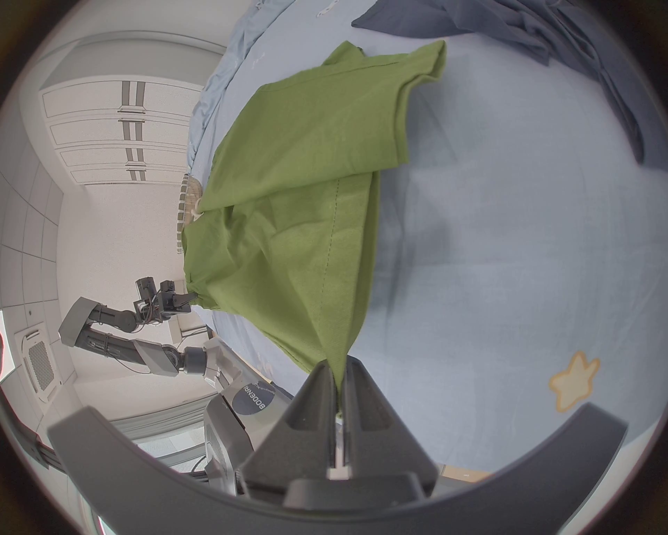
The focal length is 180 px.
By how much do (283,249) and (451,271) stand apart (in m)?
0.128

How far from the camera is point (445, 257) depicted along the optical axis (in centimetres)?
8.7

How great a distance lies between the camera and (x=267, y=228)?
6.83 inches

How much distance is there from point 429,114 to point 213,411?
440mm

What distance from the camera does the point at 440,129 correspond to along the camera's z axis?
78 millimetres

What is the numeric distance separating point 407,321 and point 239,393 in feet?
1.044

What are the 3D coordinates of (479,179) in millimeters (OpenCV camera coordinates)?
(75, -45, 70)

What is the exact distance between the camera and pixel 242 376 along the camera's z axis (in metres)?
0.305

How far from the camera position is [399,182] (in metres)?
0.100

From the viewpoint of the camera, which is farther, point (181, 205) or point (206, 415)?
point (181, 205)

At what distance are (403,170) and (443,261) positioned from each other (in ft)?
0.194

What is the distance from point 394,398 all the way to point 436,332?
6.4 cm

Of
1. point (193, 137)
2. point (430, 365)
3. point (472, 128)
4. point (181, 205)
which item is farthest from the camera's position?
point (193, 137)

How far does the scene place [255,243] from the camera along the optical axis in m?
0.193

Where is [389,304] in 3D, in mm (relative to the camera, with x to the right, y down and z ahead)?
(36, 23, 112)

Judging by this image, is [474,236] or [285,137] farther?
[285,137]

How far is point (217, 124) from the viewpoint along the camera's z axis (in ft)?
1.435

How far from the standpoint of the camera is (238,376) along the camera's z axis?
1.040 ft

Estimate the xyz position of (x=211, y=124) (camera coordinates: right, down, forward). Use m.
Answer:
(-0.505, -0.590, 0.531)

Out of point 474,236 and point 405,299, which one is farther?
point 405,299

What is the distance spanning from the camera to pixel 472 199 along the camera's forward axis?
0.075 m

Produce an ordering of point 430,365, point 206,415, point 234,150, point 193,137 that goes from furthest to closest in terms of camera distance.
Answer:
point 193,137 → point 206,415 → point 234,150 → point 430,365

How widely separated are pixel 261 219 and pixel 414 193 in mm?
148
